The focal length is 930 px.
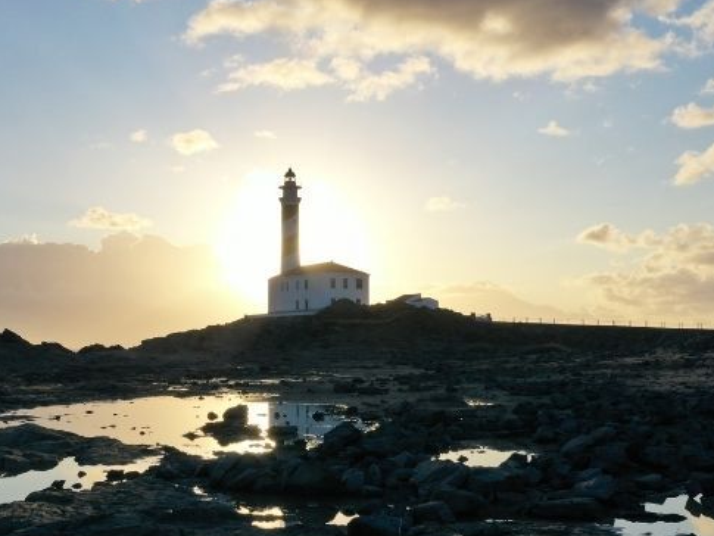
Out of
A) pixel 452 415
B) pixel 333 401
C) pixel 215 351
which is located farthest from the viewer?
pixel 215 351

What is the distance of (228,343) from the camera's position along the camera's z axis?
67780 mm

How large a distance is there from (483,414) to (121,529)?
46.6 feet

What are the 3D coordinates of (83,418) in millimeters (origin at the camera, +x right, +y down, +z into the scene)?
(-8648, 4775, 29026)

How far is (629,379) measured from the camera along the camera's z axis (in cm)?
3637

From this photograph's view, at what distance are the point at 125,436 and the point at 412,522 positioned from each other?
13.2 m

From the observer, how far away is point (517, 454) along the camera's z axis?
16855mm

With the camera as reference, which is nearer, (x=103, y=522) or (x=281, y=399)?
(x=103, y=522)

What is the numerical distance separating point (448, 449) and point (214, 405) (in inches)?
560

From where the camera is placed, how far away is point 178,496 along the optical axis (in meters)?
14.9

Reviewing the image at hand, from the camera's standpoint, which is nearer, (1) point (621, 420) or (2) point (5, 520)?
(2) point (5, 520)

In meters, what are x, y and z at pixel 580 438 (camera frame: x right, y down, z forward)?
(4.24, 3.23, 18.05)

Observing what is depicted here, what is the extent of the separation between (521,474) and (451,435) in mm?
7069

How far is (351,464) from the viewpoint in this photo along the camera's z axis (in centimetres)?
1752

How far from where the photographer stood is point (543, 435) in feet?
70.1

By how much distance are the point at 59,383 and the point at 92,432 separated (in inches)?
763

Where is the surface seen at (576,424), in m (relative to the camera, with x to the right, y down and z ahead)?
(5.01, 3.59, 21.73)

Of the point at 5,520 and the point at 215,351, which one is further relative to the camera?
the point at 215,351

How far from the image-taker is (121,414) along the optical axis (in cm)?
3033

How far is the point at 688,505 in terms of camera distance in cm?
1423

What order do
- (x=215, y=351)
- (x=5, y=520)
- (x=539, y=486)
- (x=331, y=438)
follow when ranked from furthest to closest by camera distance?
(x=215, y=351)
(x=331, y=438)
(x=539, y=486)
(x=5, y=520)

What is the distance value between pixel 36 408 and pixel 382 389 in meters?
12.8

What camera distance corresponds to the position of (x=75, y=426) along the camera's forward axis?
88.1 ft
